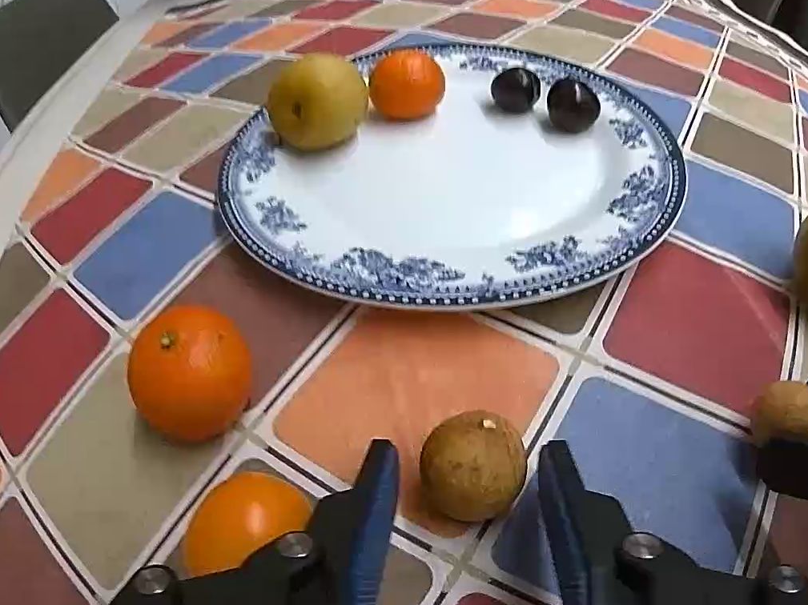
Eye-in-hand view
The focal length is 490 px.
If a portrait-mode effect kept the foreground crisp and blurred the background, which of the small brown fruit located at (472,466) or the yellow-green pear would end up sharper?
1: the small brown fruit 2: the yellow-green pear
1
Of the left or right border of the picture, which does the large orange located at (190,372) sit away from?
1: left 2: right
2
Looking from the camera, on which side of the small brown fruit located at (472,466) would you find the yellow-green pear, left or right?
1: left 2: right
1
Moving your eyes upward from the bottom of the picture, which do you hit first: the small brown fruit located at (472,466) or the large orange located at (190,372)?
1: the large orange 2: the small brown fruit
2
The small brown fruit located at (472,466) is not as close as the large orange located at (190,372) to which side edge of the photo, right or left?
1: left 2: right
1
